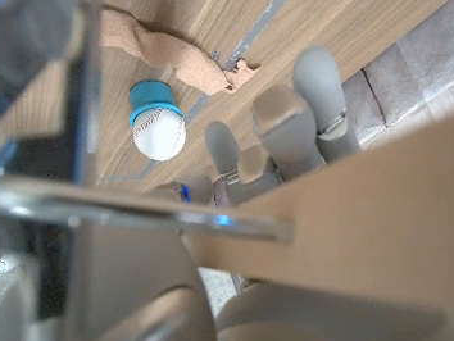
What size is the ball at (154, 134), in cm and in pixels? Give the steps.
Physical size ≈ 7.0 cm
Edges: (133, 137), (185, 131)
Size in pixels = √((185 - 133)² + (137 - 131)²) = 52 px
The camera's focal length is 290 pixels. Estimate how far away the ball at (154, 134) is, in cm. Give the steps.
Depth = focal length × physical size / size in pixels = 290 × 7.0 / 52 = 39.0 cm
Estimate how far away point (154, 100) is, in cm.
39.6
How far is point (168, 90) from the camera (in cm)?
42.0
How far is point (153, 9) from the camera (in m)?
0.31
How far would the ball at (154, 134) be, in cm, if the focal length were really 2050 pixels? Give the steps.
Depth = focal length × physical size / size in pixels = 2050 × 7.0 / 52 = 276.0 cm
